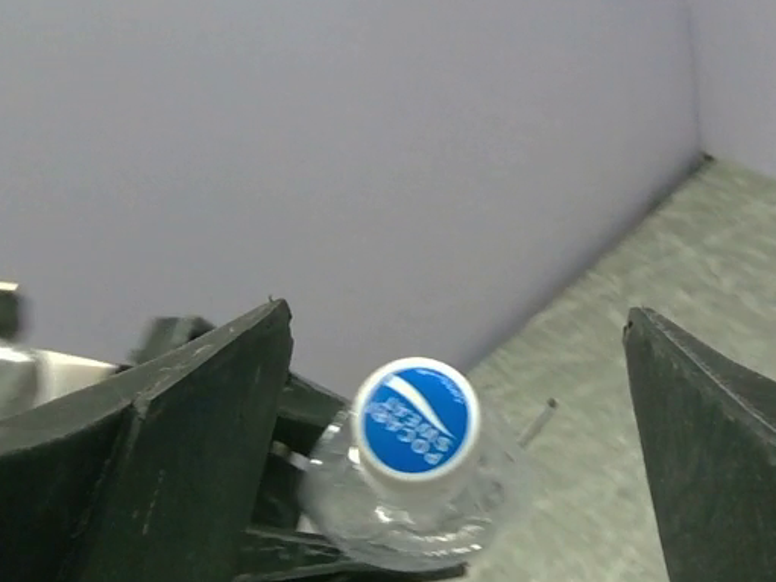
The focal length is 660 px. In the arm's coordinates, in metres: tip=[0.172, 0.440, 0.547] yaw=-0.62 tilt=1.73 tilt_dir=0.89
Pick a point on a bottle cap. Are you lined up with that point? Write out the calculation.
Bottle cap: at (416, 406)
Where the gripper would land, going straight down: below the image
Offset right in the image: about -0.014 m
Offset up in the image: about -0.011 m (measured in the arm's xy plane; from this camera angle, the point appears above the landing spot)
Image right, in the arm's axes = (cos(yaw), sin(yaw)) = (cos(-0.62), sin(-0.62)) = (0.814, -0.581)
Image up, in the arm's axes = (-sin(yaw), cos(yaw)) = (0.581, 0.814)
Move = offset right * image right + offset up * image up = -0.014 * (0.814, -0.581) + (-0.011) * (0.581, 0.814) = (-0.018, -0.001) m
Target = tip + move = (0.172, 0.440) + (-0.018, -0.001) = (0.154, 0.439) m
Distance to move = sqrt((-0.018)^2 + (-0.001)^2) = 0.018 m
Lined up (within 0.02 m)? 0.018 < 0.02, so yes
